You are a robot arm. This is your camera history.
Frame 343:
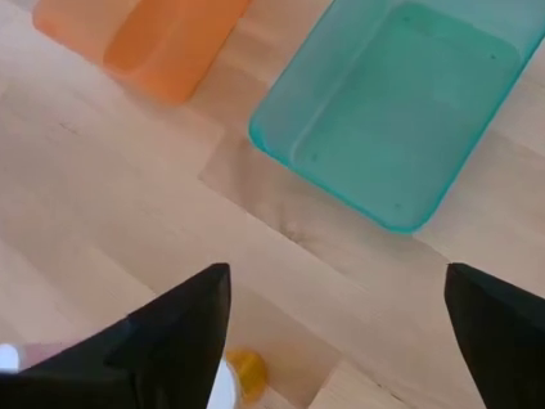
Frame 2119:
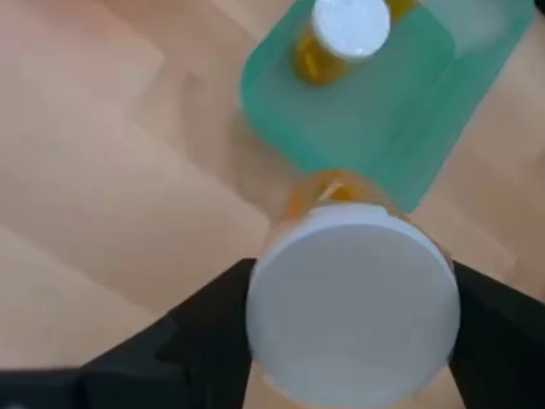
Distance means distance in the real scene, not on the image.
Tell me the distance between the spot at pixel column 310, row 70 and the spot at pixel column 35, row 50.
17.1 cm.
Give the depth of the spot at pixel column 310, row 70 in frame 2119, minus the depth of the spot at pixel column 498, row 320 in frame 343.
20.0 cm.
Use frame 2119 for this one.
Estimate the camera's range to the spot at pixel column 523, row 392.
6.4 cm.
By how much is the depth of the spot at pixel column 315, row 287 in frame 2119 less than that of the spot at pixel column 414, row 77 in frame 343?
22.7 cm.
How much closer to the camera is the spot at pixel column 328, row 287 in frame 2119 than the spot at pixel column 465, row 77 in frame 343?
21.5 cm.
